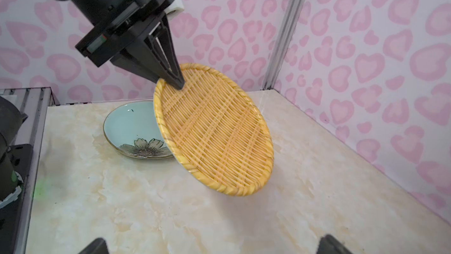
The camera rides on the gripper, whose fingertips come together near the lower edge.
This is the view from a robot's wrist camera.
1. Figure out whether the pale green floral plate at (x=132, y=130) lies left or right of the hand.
left
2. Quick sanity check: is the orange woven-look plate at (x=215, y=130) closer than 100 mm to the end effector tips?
no
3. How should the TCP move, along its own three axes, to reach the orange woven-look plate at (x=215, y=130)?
right 8 mm; down 44 mm; forward 190 mm
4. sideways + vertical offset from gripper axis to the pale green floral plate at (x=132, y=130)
left 169 mm; down 131 mm
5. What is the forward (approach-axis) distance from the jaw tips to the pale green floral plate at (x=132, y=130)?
358 mm
